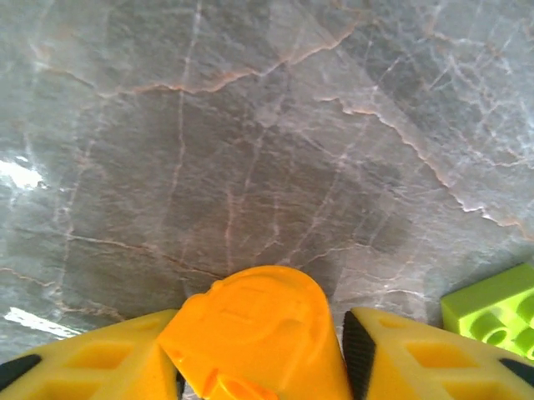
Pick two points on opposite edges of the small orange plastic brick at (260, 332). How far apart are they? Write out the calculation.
Physical size: about 4.0 cm
Opposite edges: (162, 332), (335, 332)
Size in the image = 335 - 162 = 173 px
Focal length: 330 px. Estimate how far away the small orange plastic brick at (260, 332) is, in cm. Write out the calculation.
Distance from the camera = focal length * physical size / size in the image = 330 * 4.0 / 173 = 7.6 cm
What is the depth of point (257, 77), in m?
0.066
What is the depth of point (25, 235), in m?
0.072
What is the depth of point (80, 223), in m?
0.073
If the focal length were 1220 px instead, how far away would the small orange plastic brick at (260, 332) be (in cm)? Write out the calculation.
Distance from the camera = focal length * physical size / size in the image = 1220 * 4.0 / 173 = 28.2 cm
